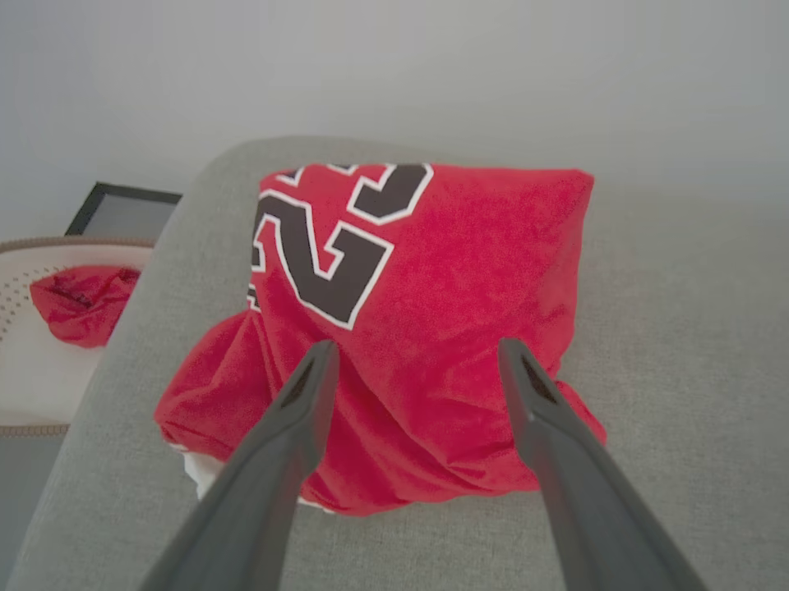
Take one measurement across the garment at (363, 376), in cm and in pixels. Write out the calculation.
Real span ≈ 16.7 cm
Edge pixels: (346, 513), (391, 165)
Span in the image = √((391 − 346)² + (513 − 165)²) = 351 px
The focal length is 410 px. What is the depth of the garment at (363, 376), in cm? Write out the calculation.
Depth = focal length × real span ÷ span in the image = 410 × 16.7 ÷ 351 = 19.5 cm
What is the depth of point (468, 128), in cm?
49.8
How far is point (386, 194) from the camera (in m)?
0.193
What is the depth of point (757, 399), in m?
0.247
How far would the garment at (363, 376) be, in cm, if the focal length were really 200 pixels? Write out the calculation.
Depth = focal length × real span ÷ span in the image = 200 × 16.7 ÷ 351 = 9.5 cm
